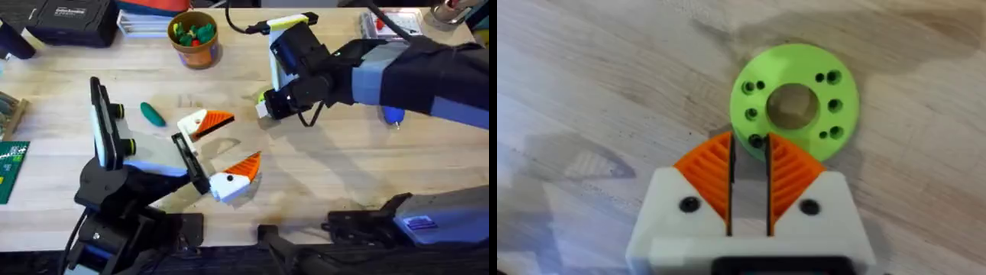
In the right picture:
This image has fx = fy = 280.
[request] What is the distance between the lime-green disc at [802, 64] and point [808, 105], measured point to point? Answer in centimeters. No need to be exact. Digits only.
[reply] 4
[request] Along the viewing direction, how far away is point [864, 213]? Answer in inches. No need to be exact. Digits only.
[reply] 9
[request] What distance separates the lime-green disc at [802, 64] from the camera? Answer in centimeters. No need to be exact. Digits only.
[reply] 19
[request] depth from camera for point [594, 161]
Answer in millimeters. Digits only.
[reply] 246
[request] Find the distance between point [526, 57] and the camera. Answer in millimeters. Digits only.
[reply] 232
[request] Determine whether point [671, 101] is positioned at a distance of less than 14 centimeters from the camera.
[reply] No
